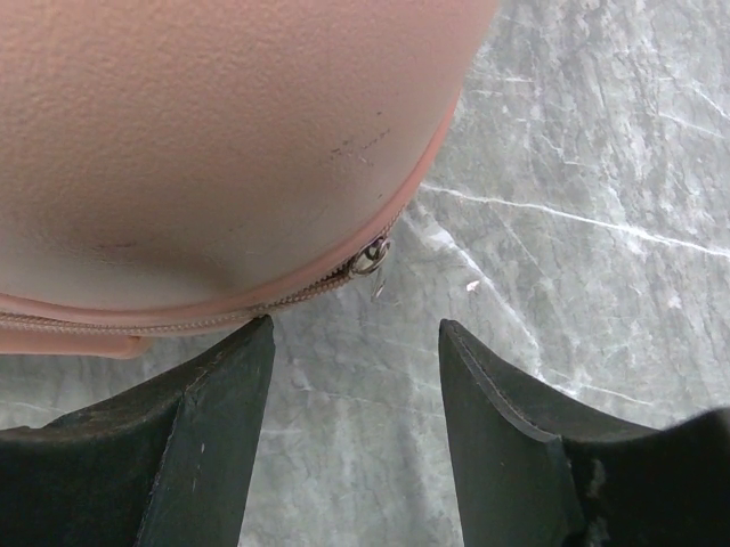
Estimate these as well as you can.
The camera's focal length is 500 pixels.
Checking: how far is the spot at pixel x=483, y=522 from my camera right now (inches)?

3.5 in

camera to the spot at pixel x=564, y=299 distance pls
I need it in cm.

27.5 cm

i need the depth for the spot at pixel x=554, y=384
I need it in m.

0.269 m

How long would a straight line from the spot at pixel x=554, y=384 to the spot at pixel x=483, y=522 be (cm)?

19.8 cm

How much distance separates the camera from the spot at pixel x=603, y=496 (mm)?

49 mm

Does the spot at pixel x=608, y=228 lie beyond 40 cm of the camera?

no

